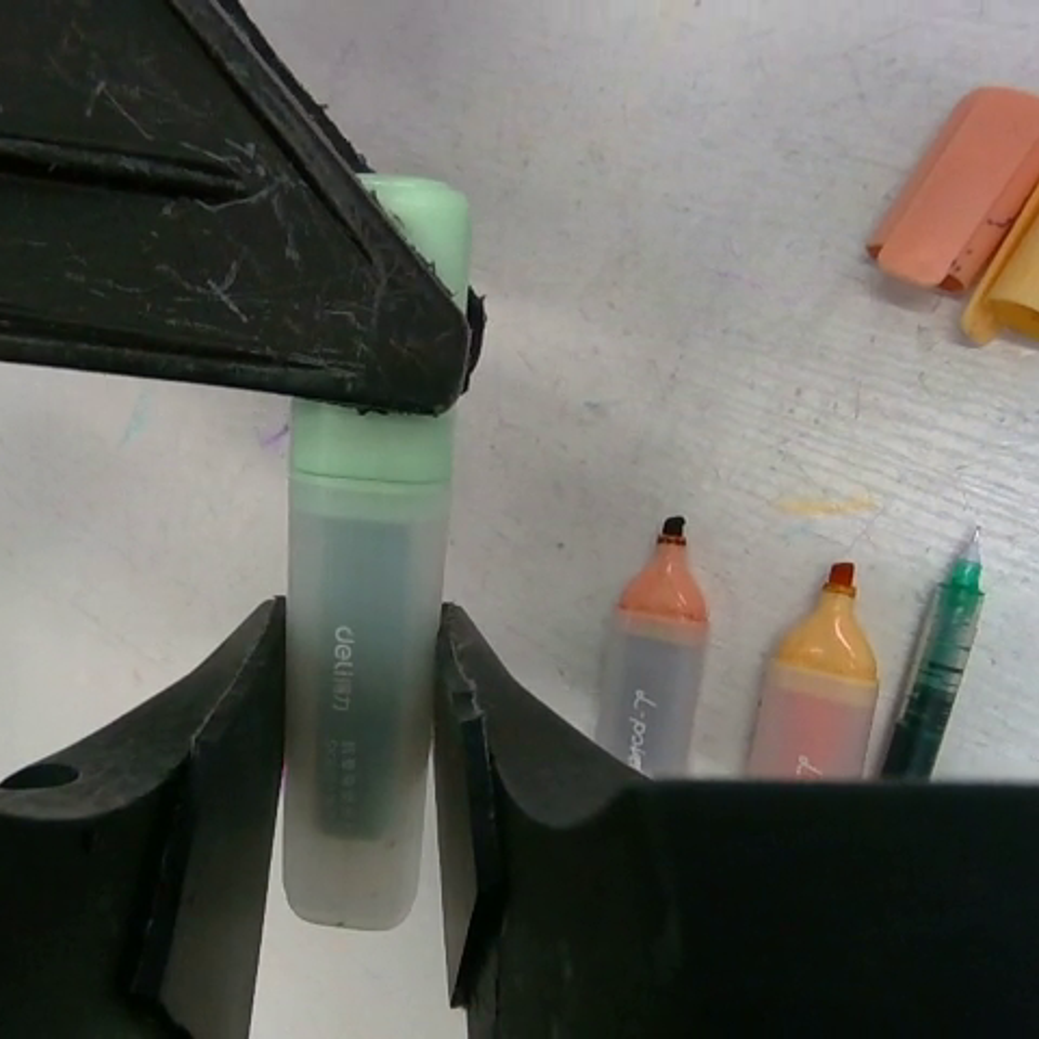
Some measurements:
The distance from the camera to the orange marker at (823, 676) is 192 millimeters.
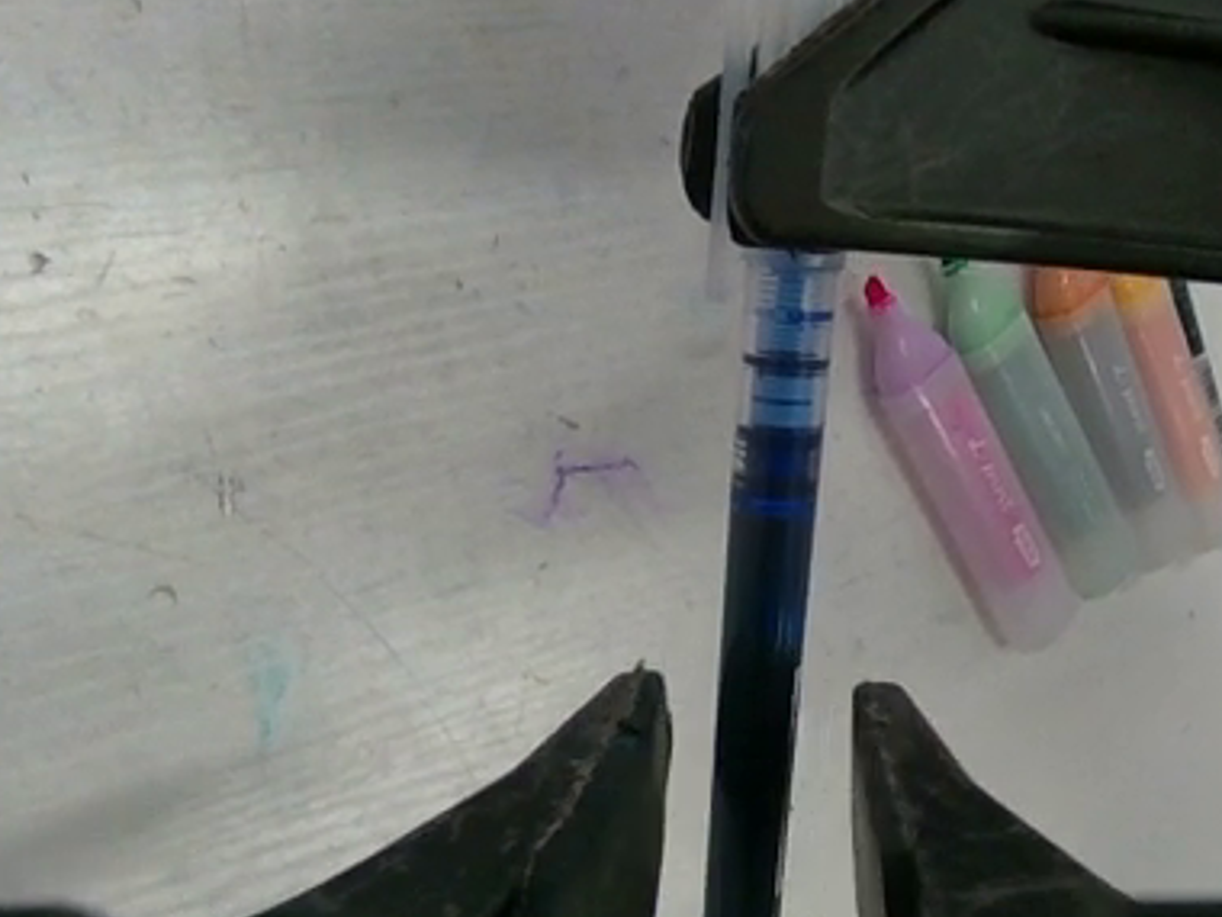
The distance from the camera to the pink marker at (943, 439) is 299 millimeters.
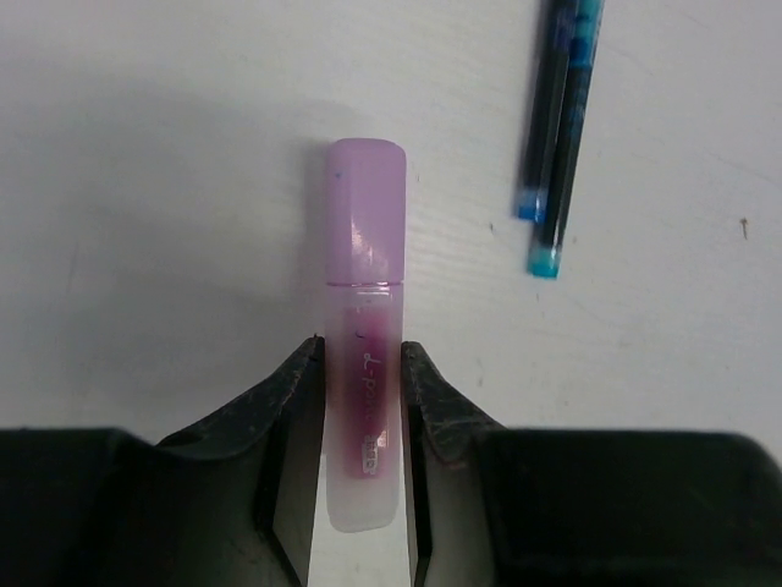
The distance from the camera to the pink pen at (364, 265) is 135 millimeters.
